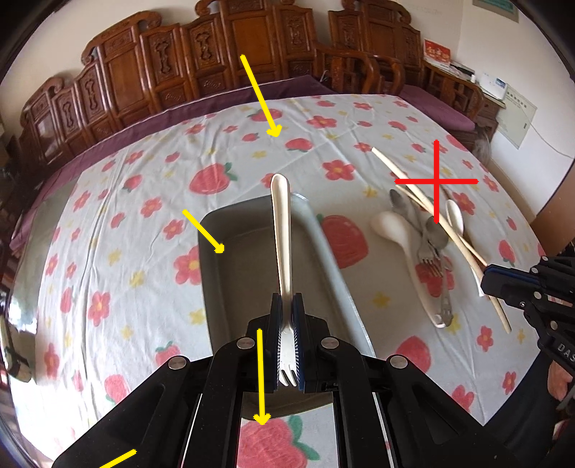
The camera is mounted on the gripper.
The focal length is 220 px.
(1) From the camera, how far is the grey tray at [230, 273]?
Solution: About 248 millimetres.
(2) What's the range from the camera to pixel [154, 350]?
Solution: About 199 millimetres.
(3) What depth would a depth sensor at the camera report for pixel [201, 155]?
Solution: About 386 millimetres.
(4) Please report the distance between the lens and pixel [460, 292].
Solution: About 219 millimetres.
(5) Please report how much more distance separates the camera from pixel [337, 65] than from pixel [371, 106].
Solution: About 222 millimetres.
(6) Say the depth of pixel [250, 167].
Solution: About 353 millimetres.
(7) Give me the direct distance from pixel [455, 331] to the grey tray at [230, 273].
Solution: About 282 millimetres.
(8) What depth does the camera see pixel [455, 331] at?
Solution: About 193 millimetres.
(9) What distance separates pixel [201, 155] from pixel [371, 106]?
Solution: About 475 millimetres.
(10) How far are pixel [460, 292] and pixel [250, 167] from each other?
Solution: About 370 millimetres.
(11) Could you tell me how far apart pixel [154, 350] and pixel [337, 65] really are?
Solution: About 1119 millimetres.
